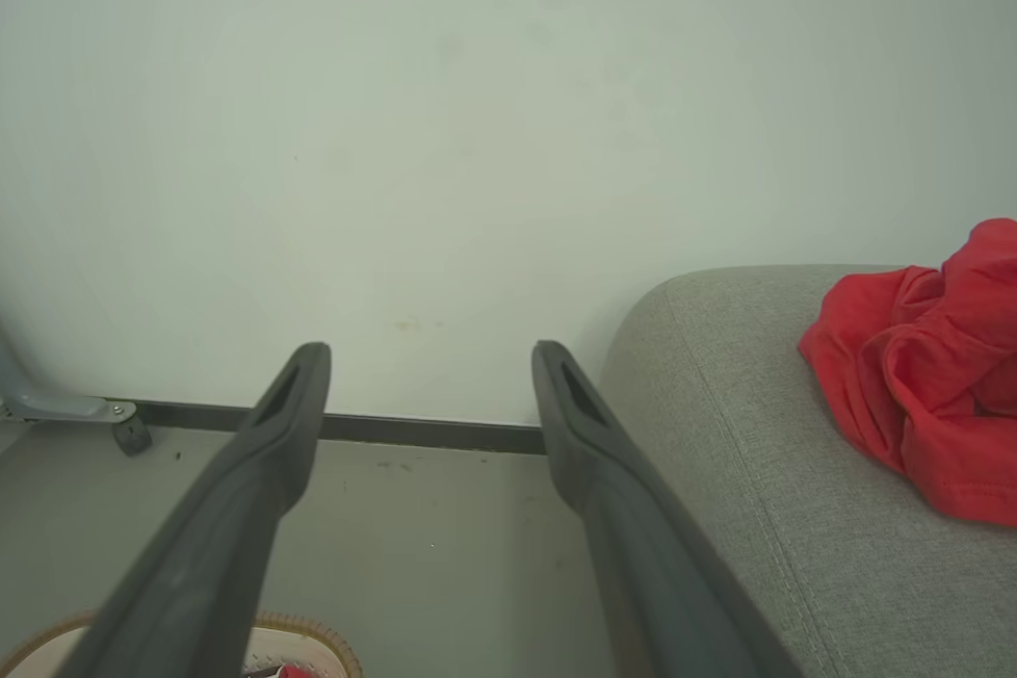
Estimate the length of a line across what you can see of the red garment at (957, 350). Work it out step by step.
Physical size ≈ 12.5 cm
Opposite edges: (957, 253), (957, 516)
Size in pixels = 516 - 253 = 263 px
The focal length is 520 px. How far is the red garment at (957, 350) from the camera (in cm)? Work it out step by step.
Depth = focal length · physical size / size in pixels = 520 · 12.5 / 263 = 24.7 cm
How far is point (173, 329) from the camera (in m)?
0.721
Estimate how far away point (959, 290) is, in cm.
23.2
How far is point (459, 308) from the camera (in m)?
0.641
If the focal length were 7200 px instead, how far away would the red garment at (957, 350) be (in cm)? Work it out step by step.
Depth = focal length · physical size / size in pixels = 7200 · 12.5 / 263 = 342.2 cm
